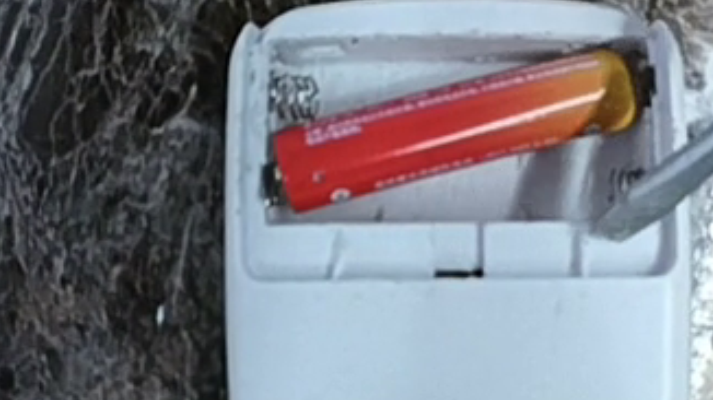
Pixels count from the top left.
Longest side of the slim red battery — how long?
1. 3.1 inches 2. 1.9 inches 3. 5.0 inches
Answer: 2. 1.9 inches
